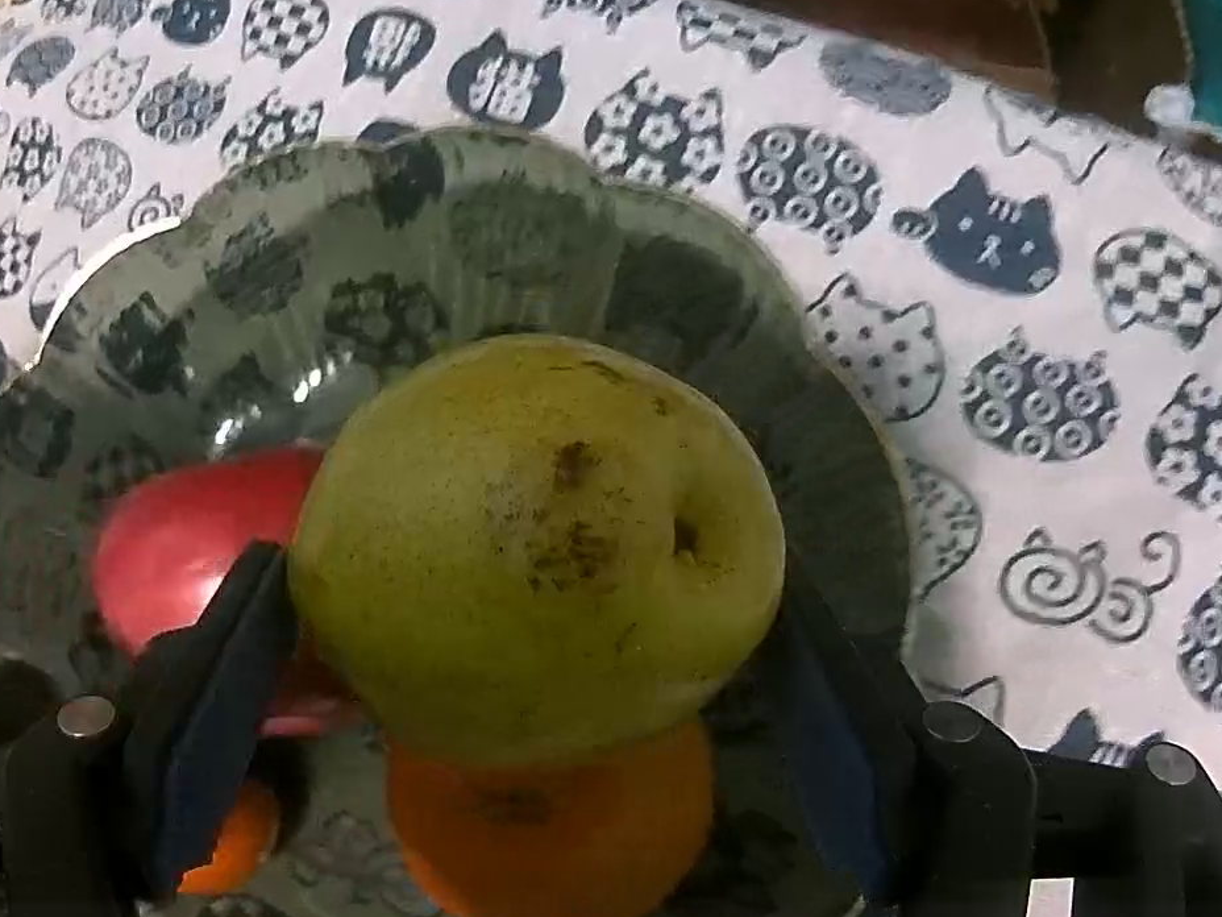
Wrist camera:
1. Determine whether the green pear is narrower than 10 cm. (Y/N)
Y
